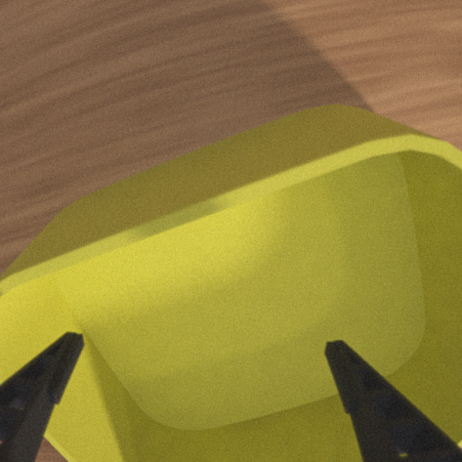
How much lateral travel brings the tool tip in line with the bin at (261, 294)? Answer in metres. Right: 0.023 metres.
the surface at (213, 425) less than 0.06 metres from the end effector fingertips No.
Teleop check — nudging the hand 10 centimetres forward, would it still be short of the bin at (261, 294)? No.
